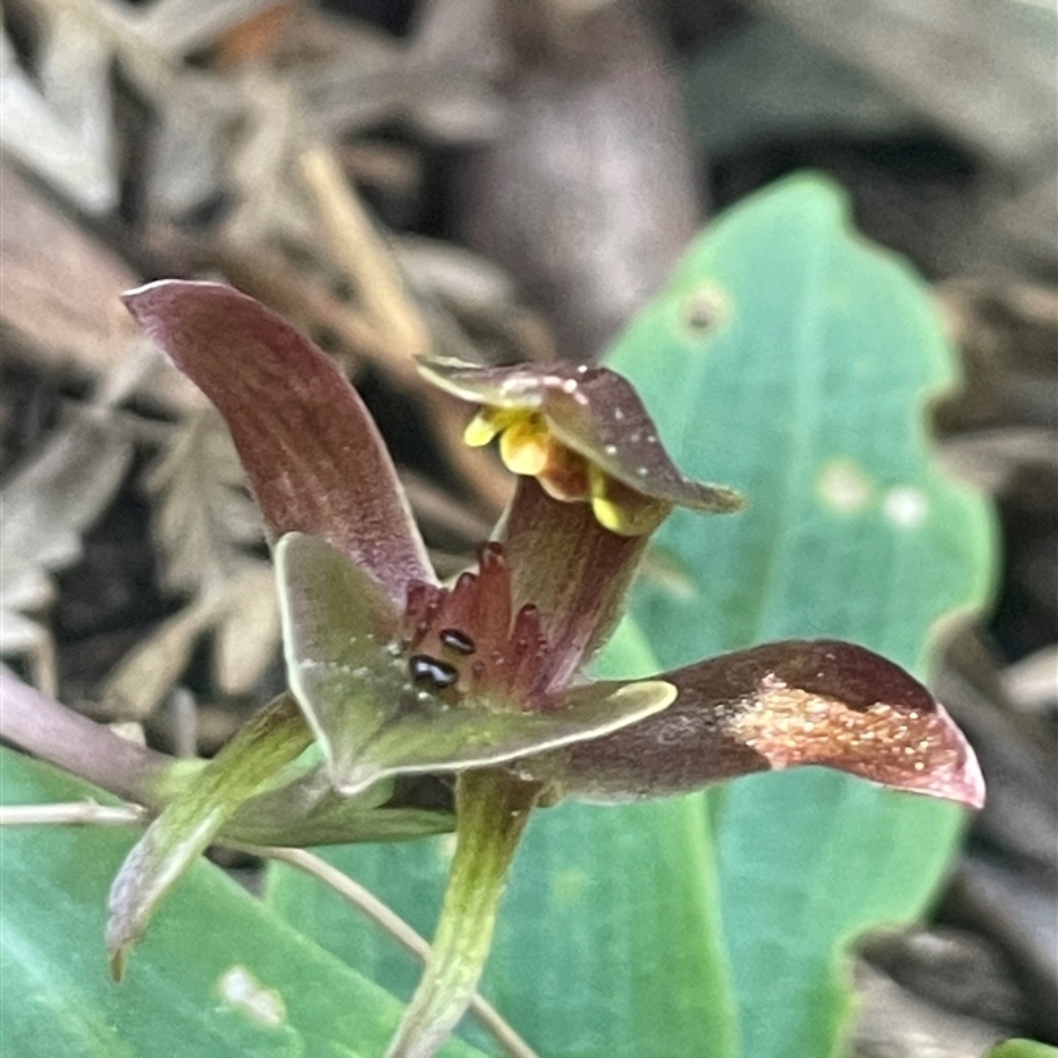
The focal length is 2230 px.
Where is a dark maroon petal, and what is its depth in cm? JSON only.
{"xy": [778, 728], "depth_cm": 6.8}
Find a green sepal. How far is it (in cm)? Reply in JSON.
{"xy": [197, 819], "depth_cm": 6.5}
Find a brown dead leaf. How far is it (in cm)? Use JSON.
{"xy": [201, 508], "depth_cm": 9.6}
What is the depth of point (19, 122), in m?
0.103
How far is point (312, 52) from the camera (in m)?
0.124
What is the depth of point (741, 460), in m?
0.104
